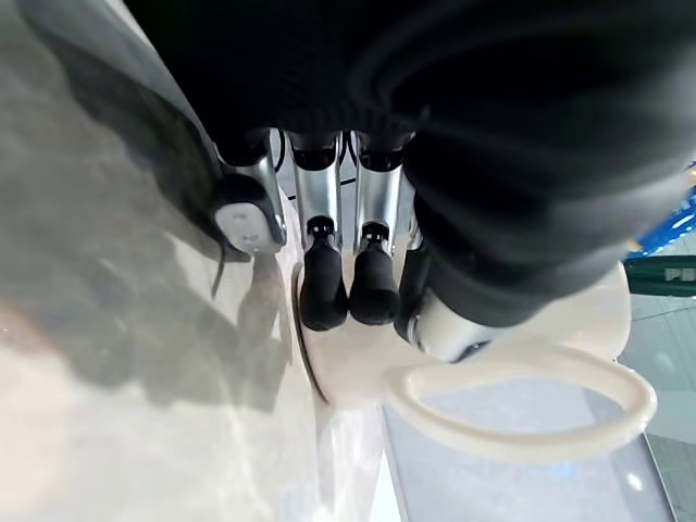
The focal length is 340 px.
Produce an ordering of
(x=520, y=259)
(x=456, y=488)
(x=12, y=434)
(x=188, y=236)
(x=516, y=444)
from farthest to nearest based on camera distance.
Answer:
1. (x=456, y=488)
2. (x=516, y=444)
3. (x=188, y=236)
4. (x=520, y=259)
5. (x=12, y=434)

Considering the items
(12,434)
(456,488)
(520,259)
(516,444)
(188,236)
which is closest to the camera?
(12,434)

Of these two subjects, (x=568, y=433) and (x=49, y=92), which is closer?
(x=49, y=92)

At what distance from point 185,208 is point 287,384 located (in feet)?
0.26

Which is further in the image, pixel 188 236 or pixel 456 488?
pixel 456 488

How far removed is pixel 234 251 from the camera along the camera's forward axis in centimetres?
11.3

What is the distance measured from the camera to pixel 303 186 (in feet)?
0.43

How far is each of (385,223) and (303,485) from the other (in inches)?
4.26

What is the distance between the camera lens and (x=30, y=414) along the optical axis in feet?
0.14

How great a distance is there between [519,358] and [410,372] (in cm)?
4.7

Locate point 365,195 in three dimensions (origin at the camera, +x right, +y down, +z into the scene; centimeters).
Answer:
(0.4, -3.4, 13.2)

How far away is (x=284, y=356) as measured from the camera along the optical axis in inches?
5.60

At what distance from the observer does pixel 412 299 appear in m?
0.12

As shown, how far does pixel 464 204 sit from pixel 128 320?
6.5cm

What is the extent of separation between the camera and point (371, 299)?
0.384ft

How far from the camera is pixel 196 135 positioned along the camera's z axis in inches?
3.99

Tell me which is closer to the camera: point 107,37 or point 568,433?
point 107,37

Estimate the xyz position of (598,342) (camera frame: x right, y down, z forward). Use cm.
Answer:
(10.4, 2.5, 14.7)

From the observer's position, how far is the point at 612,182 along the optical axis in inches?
1.97

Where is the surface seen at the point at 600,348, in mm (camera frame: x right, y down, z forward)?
(106, 28, 148)

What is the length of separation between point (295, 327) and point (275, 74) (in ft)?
0.39

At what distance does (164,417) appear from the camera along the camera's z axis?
68mm
